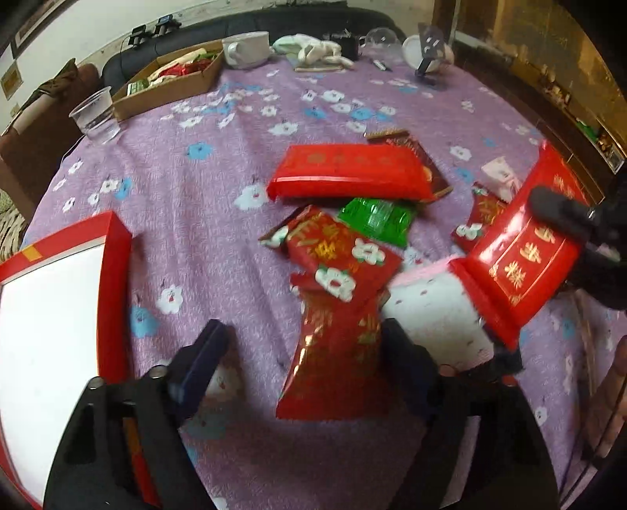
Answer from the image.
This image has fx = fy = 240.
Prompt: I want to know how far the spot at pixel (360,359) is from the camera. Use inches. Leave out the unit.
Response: 3.8

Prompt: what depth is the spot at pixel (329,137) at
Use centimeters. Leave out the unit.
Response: 19.6

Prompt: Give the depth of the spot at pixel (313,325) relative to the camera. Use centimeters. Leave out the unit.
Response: 10.0

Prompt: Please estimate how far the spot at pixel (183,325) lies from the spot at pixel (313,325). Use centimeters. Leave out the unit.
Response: 7.3

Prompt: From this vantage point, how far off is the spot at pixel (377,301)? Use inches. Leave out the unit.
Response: 4.3

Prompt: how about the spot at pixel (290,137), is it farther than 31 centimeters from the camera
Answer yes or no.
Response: no

